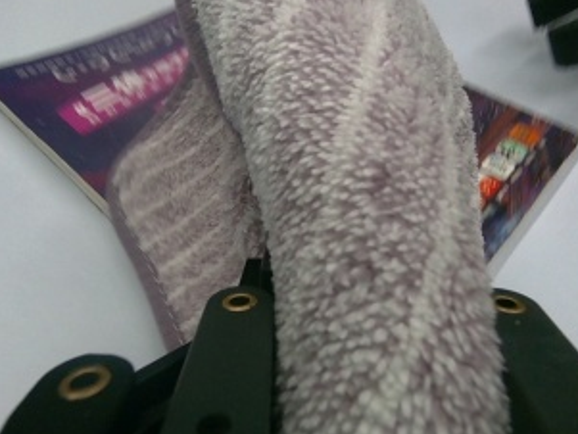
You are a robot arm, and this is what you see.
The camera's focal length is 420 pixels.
### Estimate how far from the lens the spot at pixel (33, 231) is. Use metres.
About 0.181 meters from the camera.

### Estimate how far from the lens the cloth at (352, 192) is. Use metres.
About 0.070 meters from the camera.

### Estimate how far from the lens the booklet cover at (81, 98) is. Use metres.
About 0.225 meters from the camera.

### Estimate how far from the lens the spot at pixel (390, 277) is. Use metres.
About 0.062 meters from the camera.

### Estimate how far from the lens the spot at pixel (279, 340) is. Use metres.
About 0.069 meters from the camera.

### Estimate how far from the lens the spot at pixel (221, 308) is. Use metres.
About 0.078 meters from the camera.

